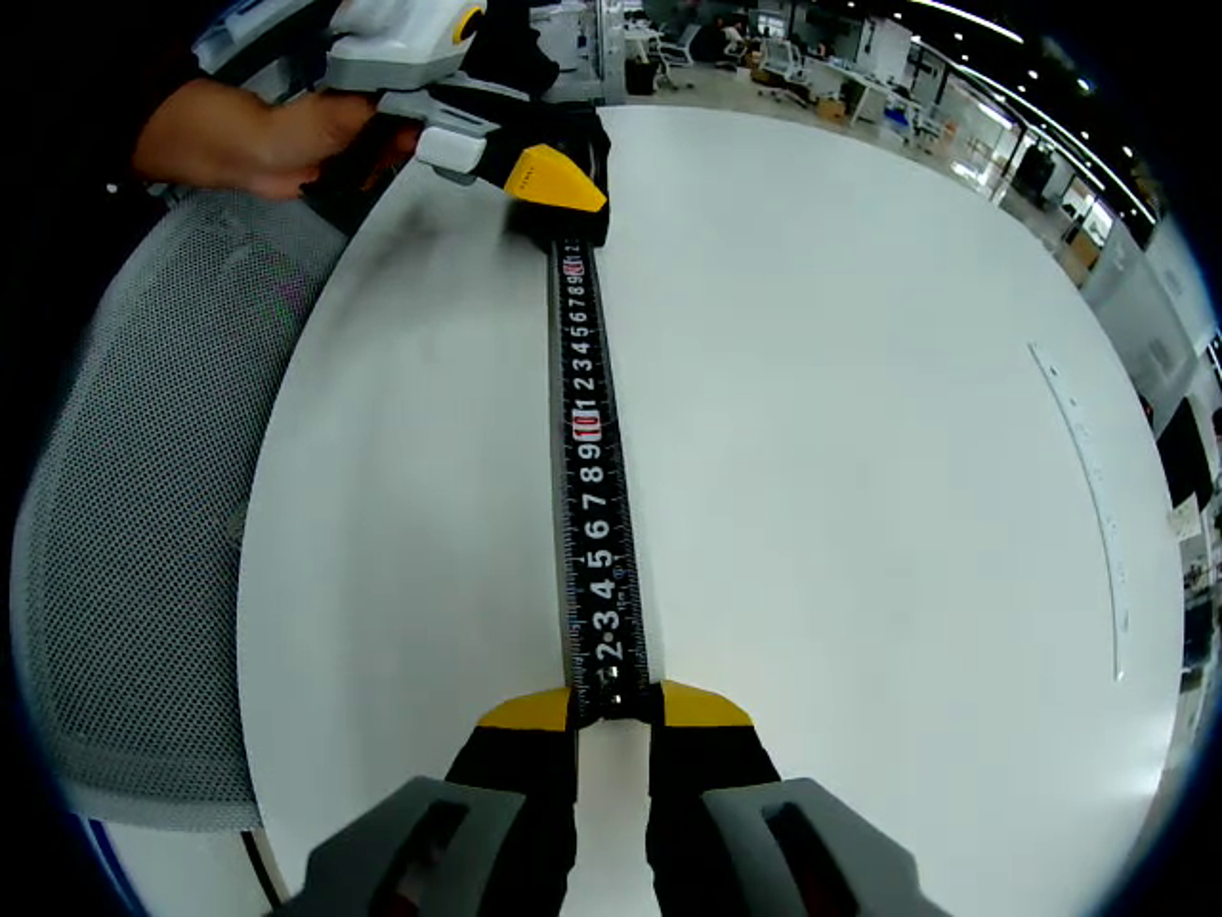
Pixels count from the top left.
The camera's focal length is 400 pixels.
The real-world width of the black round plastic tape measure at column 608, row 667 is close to 21 millimetres.
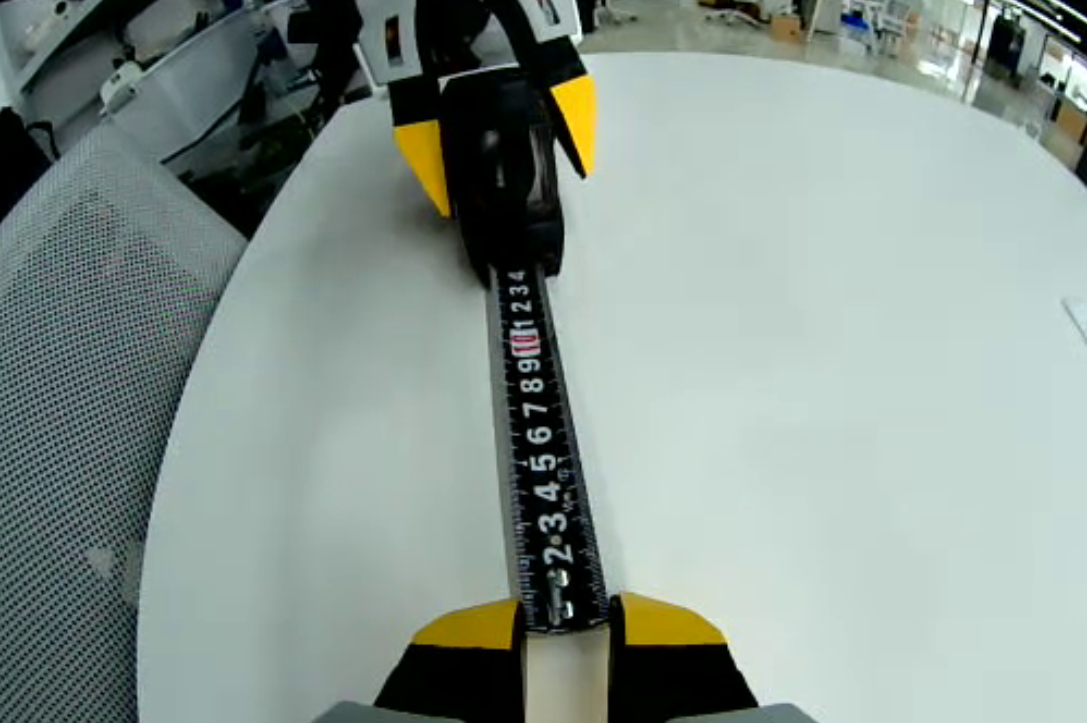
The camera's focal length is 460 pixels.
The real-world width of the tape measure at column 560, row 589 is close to 24 millimetres.
